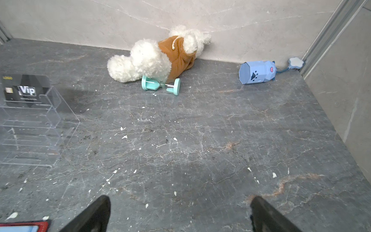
Q: which of pixel (x=102, y=157) and pixel (x=110, y=85) does the camera see from farther away
A: pixel (x=110, y=85)
Q: If I'm looking through this camera, how far away is the blue box at (x=257, y=72)?
A: around 41.8 centimeters
Q: Guess how far pixel (x=264, y=92) is from the lens.
A: around 43.9 centimeters
